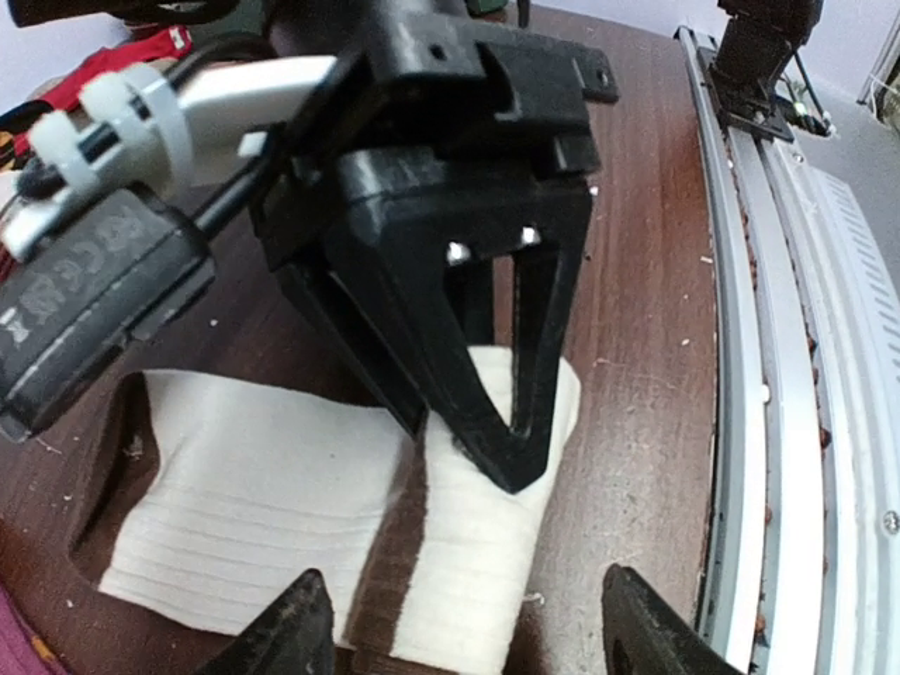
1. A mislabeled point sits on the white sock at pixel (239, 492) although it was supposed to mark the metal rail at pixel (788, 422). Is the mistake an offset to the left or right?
left
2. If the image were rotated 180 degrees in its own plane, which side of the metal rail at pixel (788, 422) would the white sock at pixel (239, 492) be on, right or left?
right
